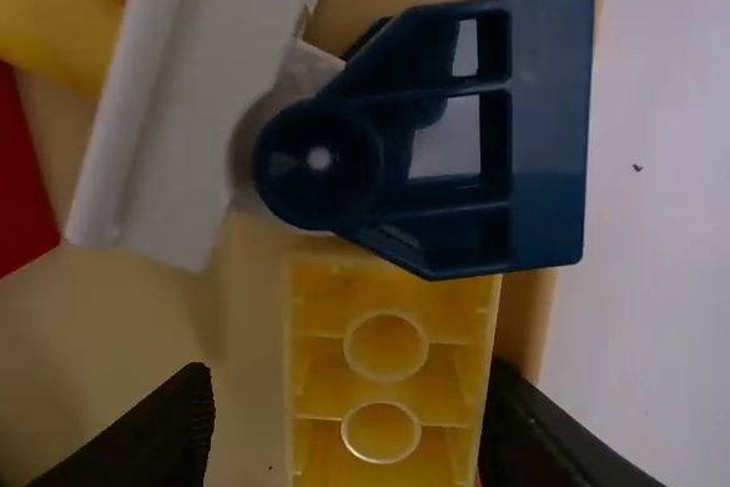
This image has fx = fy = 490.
[request] First claim: the white block seen at <200, 70> is nearer the camera than the yellow block seen at <387, 386>. Second claim: the yellow block seen at <387, 386> is nearer the camera than the white block seen at <200, 70>. Which is true, the second claim or the first claim?
A) the first claim B) the second claim
[reply] A) the first claim
[request] If a tape measure were stretched from the yellow block seen at <387, 386> to the white block seen at <200, 70>, which way would it unroll in the image, right or left?
A) left B) right
[reply] A) left
[request] If the image's left-right axis were kept as is, which side of the yellow block seen at <387, 386> would the white block seen at <200, 70> be on: left or right?
A) left B) right
[reply] A) left
[request] A curtain is raised over the photo from its bottom edge. Which of the yellow block seen at <387, 386> or the white block seen at <200, 70> gets covered first?
A) the yellow block B) the white block
[reply] A) the yellow block
[request] Suppose a depth sensor's output is colored so far things are bright and near things are dark. Which of the yellow block seen at <387, 386> or the white block seen at <200, 70> shows up darker?
A) the yellow block B) the white block
[reply] B) the white block
